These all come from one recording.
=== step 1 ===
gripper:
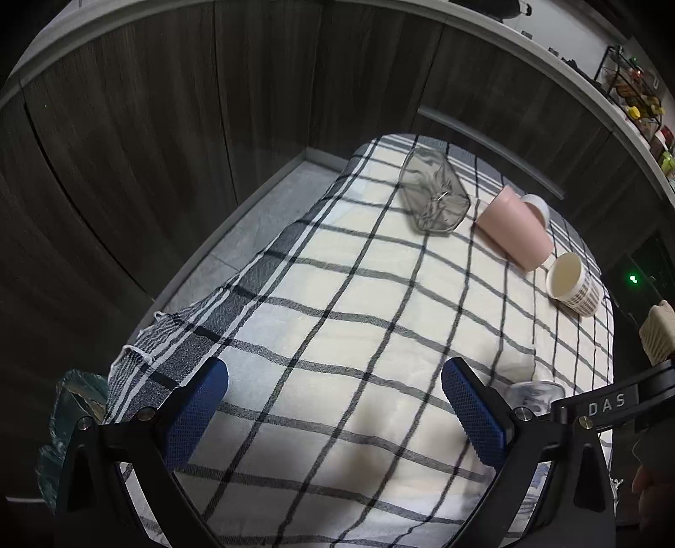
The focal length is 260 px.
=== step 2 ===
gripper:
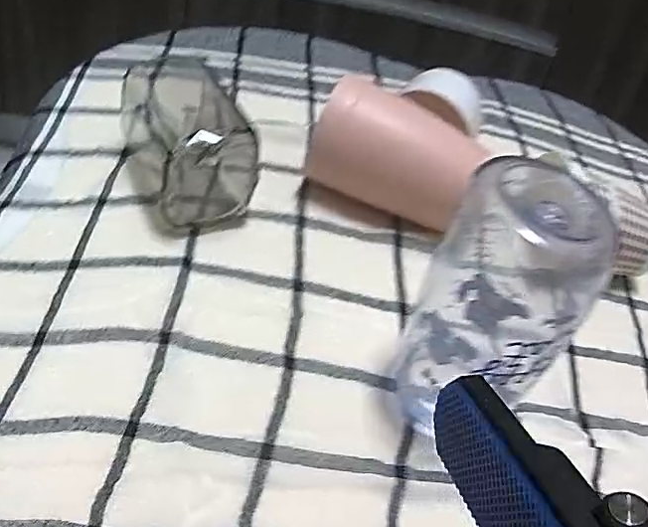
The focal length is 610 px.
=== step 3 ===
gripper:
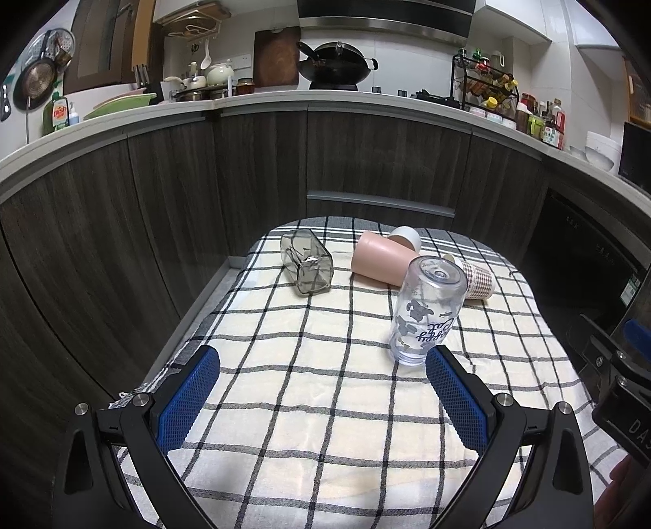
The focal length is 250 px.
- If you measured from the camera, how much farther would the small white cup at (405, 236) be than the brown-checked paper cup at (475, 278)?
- 64 mm.
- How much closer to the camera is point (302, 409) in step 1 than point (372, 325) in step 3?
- 154 mm.
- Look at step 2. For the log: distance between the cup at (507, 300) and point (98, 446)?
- 175 mm.
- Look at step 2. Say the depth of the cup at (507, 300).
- 216 mm.
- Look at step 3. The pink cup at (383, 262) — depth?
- 377 mm.
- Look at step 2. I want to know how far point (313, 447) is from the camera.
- 266 mm.
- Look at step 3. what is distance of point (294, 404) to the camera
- 237 mm.
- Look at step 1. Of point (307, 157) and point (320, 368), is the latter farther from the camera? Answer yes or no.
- No.
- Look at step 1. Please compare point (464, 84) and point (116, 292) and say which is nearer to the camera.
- Point (116, 292).
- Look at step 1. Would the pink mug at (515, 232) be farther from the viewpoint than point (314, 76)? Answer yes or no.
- No.
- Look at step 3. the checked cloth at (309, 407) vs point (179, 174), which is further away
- Point (179, 174).
